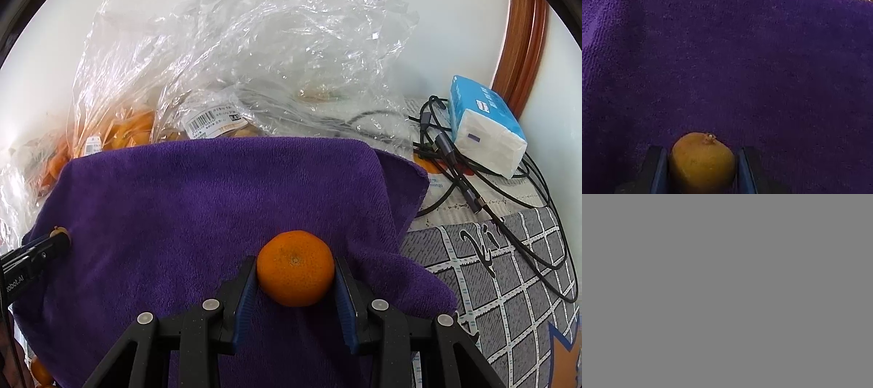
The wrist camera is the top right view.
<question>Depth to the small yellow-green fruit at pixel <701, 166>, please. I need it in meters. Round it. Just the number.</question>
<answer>0.11</answer>
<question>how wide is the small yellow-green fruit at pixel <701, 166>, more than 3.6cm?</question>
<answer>no</answer>
